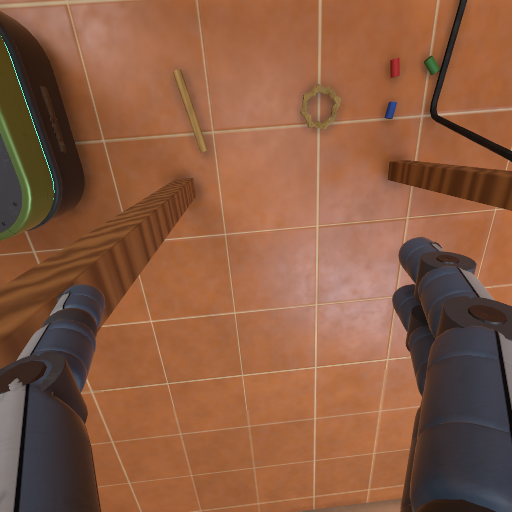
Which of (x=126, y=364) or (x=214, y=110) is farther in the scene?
(x=126, y=364)

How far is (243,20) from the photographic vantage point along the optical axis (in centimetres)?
68.3

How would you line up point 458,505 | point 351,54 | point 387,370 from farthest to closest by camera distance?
point 387,370 > point 351,54 > point 458,505

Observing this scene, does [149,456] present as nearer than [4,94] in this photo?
No

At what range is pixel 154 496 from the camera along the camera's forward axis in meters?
1.38

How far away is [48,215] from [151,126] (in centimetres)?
34.6

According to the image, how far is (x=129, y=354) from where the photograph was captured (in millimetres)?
1042

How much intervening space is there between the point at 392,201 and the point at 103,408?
4.439 ft

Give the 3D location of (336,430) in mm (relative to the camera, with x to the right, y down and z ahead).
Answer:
(374, 811, 1286)

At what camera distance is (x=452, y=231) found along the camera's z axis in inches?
36.98

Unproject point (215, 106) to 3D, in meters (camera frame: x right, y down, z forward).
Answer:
(-0.110, -0.405, 0.749)

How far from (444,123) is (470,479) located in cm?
90.6

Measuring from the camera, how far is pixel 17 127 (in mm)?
540

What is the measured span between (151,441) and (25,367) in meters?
1.46

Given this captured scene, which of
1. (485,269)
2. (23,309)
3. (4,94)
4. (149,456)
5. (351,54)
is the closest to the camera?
(23,309)

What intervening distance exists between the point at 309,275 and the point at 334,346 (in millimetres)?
340

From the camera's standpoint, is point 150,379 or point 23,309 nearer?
point 23,309

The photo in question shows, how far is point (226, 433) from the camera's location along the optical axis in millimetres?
1243

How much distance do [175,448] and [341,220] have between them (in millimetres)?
1234

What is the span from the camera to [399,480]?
4.831ft

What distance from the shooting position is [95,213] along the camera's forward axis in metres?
0.84

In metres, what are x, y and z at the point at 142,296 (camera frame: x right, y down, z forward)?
(-0.391, 0.139, 0.953)

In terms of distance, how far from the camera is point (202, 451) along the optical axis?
1277 mm
